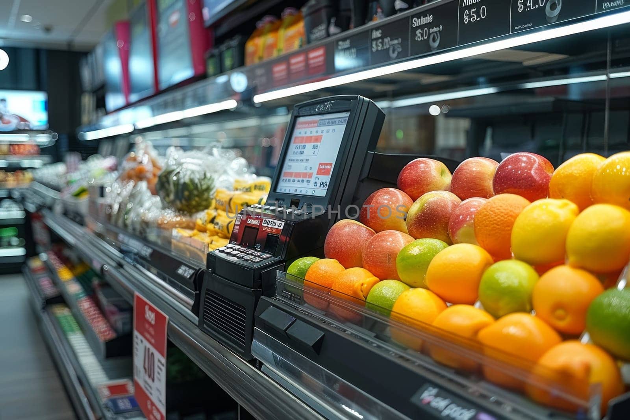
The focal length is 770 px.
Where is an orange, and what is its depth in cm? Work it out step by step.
Location: (515, 347)
Edge pixels: (488, 379), (540, 319)
Span in pixels = √((540 − 488)² + (379 − 319)²) = 79 px
Physical span ≈ 7.5 cm
Depth = focal length × physical span ÷ span in pixels = 770 × 7.5 ÷ 79 = 73.1 cm
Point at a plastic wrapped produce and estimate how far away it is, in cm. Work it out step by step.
Location: (189, 180)
Edge pixels: (167, 203), (213, 156)
Span in pixels = √((213 − 167)² + (203 − 156)²) = 66 px
Physical span ≈ 15.0 cm
Depth = focal length × physical span ÷ span in pixels = 770 × 15.0 ÷ 66 = 175.0 cm
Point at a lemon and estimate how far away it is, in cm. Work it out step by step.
Location: (543, 231)
Edge pixels: (521, 260), (566, 199)
Span in pixels = √((566 − 521)² + (260 − 199)²) = 76 px
Physical span ≈ 7.8 cm
Depth = focal length × physical span ÷ span in pixels = 770 × 7.8 ÷ 76 = 79.0 cm
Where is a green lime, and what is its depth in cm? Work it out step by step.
Location: (507, 287)
Edge pixels: (484, 308), (531, 265)
Span in pixels = √((531 − 484)² + (308 − 265)²) = 64 px
Physical span ≈ 6.4 cm
Depth = focal length × physical span ÷ span in pixels = 770 × 6.4 ÷ 64 = 77.0 cm
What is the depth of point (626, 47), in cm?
138.0
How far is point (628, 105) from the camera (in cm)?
147.8
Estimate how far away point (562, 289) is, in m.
0.736
